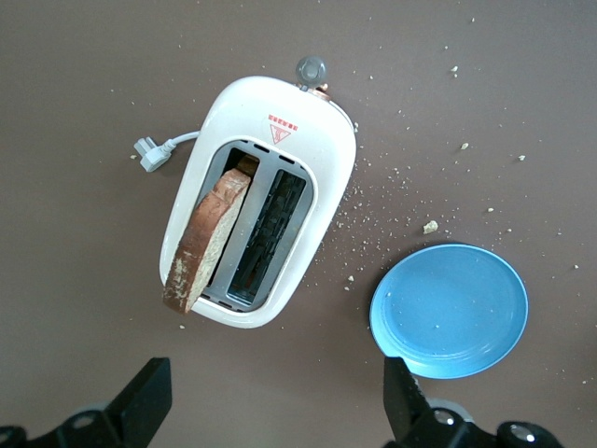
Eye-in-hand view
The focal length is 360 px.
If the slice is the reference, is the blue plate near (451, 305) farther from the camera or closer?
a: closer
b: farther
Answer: b
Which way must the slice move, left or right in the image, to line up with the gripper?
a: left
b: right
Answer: b
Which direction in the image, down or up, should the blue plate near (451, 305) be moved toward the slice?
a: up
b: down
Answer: a
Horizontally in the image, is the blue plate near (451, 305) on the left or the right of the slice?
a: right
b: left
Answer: a
